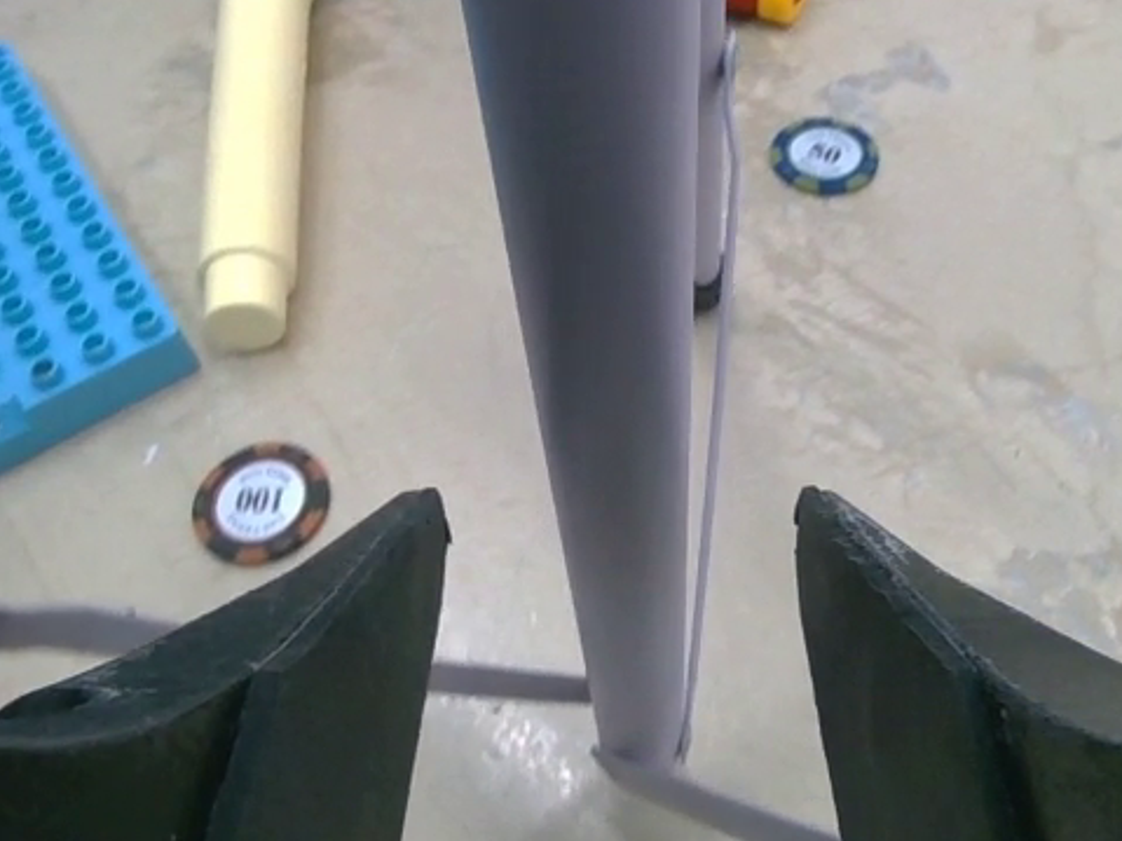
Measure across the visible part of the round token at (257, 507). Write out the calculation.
Actual span ≈ 4.0 cm
Opposite edges: (211, 554), (311, 454)
Span in pixels = sqrt((311 - 211)^2 + (554 - 454)^2) = 141 px
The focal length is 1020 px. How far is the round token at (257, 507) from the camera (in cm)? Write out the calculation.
Depth = focal length * actual span / span in pixels = 1020 * 4.0 / 141 = 28.9 cm
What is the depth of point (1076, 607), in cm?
27.2
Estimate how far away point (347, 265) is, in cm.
35.4
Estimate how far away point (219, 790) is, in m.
0.070
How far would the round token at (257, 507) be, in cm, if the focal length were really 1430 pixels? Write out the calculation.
Depth = focal length * actual span / span in pixels = 1430 * 4.0 / 141 = 40.6 cm
